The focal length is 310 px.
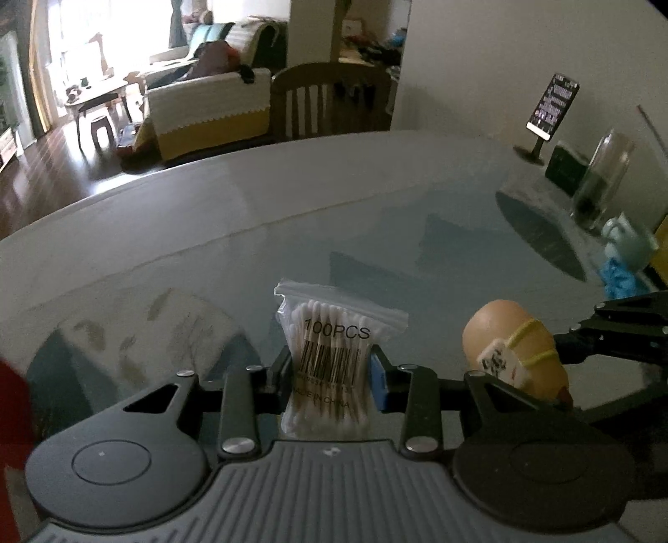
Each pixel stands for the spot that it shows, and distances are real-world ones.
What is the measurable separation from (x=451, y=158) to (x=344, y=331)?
430 millimetres

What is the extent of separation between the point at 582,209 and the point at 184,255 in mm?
561

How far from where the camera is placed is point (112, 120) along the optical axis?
2381mm

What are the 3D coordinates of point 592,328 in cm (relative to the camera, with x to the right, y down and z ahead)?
(16.0, 3.0, 13.9)

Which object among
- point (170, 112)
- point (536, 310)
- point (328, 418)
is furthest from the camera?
point (170, 112)

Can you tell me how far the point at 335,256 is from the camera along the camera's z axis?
0.932 feet

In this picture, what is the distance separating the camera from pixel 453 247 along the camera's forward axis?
0.309 m

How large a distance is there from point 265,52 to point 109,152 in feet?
5.321

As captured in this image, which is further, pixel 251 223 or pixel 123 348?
pixel 251 223

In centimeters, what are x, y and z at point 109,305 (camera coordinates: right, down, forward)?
(-19.5, 2.4, 22.5)

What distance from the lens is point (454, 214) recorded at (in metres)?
0.349

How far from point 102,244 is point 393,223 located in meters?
0.319

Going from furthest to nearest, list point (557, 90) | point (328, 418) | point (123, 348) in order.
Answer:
point (557, 90) > point (123, 348) > point (328, 418)

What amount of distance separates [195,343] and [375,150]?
0.368 meters

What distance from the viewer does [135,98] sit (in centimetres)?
244.2

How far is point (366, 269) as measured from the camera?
278 mm

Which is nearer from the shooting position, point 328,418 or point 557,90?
point 328,418

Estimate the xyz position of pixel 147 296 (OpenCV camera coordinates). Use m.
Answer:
(-0.158, 0.015, 0.236)

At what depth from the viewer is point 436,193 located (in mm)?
378

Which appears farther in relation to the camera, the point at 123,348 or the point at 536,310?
the point at 536,310

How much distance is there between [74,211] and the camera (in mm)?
306

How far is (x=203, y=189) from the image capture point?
13.43 inches

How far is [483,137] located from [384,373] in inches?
25.51
